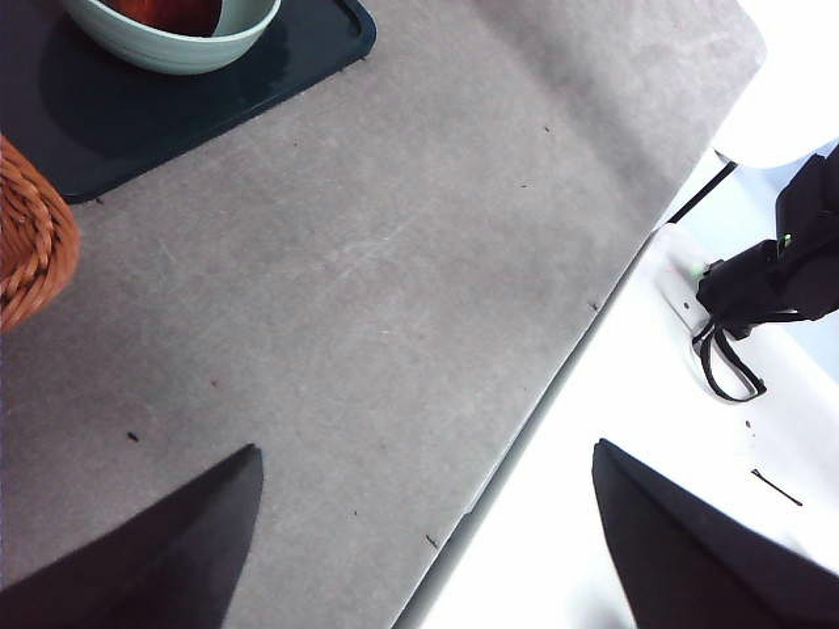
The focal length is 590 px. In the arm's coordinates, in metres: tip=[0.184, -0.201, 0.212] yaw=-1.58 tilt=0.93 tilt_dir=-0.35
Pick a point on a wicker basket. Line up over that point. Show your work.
Wicker basket: at (28, 235)
Spot straight below the gripper: (261, 560)
Error right in the image ≈ -0.115 m
Error up in the image ≈ 0.104 m
Image right, in the arm's axes = (cos(yaw), sin(yaw)) = (cos(-1.58), sin(-1.58)) = (-0.009, -1.000)
Image up, in the arm's axes = (-sin(yaw), cos(yaw)) = (1.000, -0.009)
Move = error right * image right + error up * image up = -0.115 * (-0.009, -1.000) + 0.104 * (1.000, -0.009) = (0.105, 0.114) m
Target = tip + move = (0.184, -0.201) + (0.105, 0.114) = (0.289, -0.087) m
Length of the move = sqrt(0.105^2 + 0.114^2) = 0.155 m
Lined up before the move (within 0.02 m)? 0.155 >= 0.02, so no
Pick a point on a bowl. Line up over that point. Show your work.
Bowl: at (172, 39)
Spot straight below the gripper: (261, 560)
Error right in the image ≈ -0.087 m
Error up in the image ≈ 0.228 m
Image right, in the arm's axes = (cos(yaw), sin(yaw)) = (cos(-1.58), sin(-1.58)) = (-0.009, -1.000)
Image up, in the arm's axes = (-sin(yaw), cos(yaw)) = (1.000, -0.009)
Move = error right * image right + error up * image up = -0.087 * (-0.009, -1.000) + 0.228 * (1.000, -0.009) = (0.229, 0.085) m
Target = tip + move = (0.184, -0.201) + (0.229, 0.085) = (0.413, -0.116) m
Length of the move = sqrt(0.229^2 + 0.085^2) = 0.244 m
Lined up before the move (within 0.02 m)? 0.244 >= 0.02, so no
